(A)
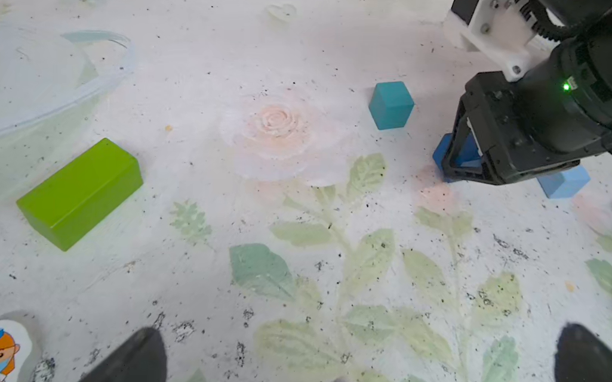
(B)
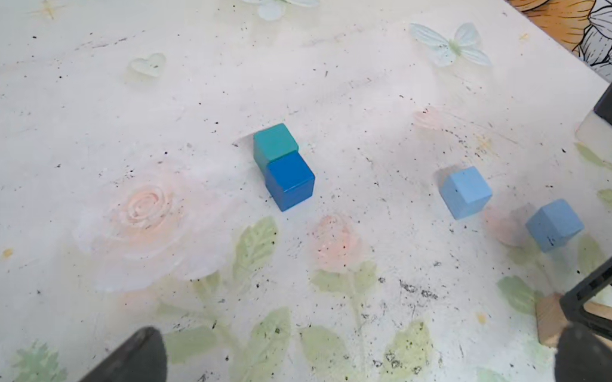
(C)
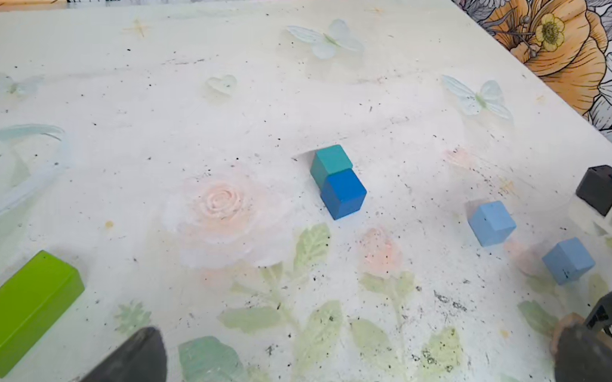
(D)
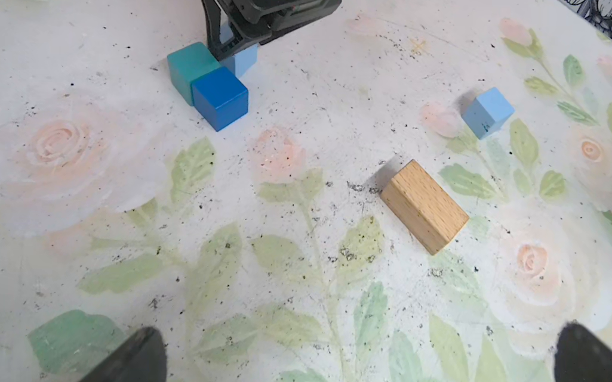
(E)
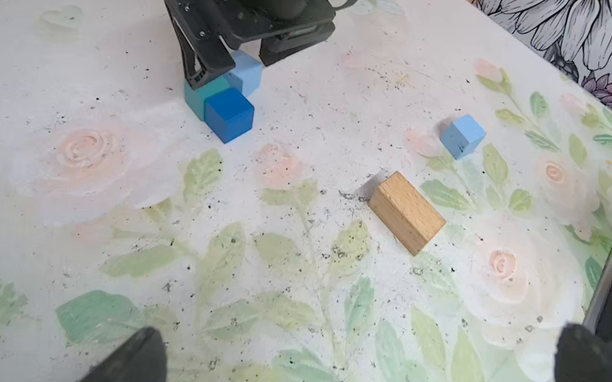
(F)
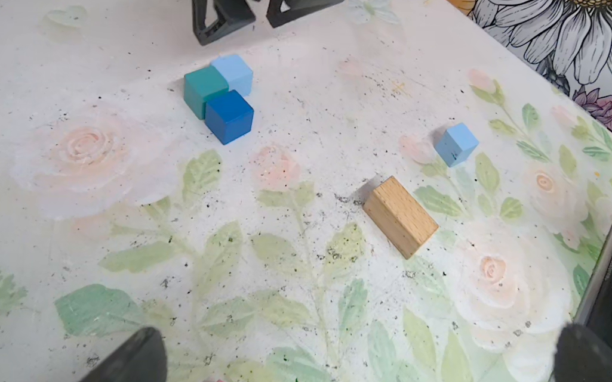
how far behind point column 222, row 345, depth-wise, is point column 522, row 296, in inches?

2.5 in

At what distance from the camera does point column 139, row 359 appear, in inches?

3.8 in

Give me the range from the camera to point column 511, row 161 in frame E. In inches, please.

17.0 in

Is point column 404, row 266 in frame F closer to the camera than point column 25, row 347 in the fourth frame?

no

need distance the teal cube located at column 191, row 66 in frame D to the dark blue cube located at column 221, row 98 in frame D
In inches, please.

1.4 in

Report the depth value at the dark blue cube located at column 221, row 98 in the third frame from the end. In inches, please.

12.2 in

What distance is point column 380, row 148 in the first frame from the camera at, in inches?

14.3 in

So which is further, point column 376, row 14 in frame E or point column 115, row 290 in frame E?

point column 376, row 14 in frame E

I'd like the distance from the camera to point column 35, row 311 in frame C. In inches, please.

11.6 in

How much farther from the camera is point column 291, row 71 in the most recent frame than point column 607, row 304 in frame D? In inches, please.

5.4 in

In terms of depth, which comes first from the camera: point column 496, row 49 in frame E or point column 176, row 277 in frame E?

point column 176, row 277 in frame E

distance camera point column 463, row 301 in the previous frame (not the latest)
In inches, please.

13.4 in

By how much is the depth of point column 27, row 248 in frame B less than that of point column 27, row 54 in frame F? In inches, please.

2.5 in

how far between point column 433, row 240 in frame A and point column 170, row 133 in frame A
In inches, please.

9.0 in

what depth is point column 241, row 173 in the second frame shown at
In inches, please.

14.6 in

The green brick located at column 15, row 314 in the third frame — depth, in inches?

11.4 in

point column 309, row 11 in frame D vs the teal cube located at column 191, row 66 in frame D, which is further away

the teal cube located at column 191, row 66 in frame D

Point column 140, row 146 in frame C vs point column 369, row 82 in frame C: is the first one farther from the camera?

no

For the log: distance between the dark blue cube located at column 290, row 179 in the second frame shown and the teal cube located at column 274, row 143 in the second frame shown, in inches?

1.4 in

